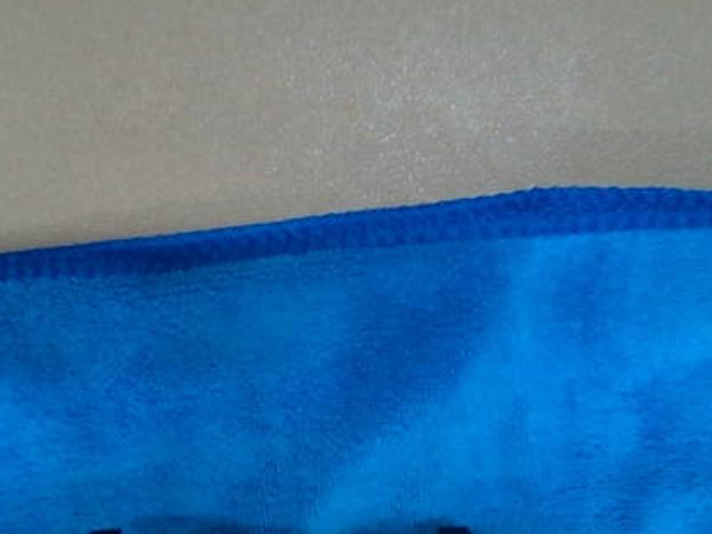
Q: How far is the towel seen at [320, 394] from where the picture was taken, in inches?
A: Approximately 5.8in.
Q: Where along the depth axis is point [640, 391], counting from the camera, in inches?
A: 6.0in.
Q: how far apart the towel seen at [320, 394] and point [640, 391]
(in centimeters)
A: Somewhere around 7.3cm.
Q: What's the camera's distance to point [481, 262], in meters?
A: The depth is 0.148m.
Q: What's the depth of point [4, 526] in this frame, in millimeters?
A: Point [4, 526] sits about 146mm away.
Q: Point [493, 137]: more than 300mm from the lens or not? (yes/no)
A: No
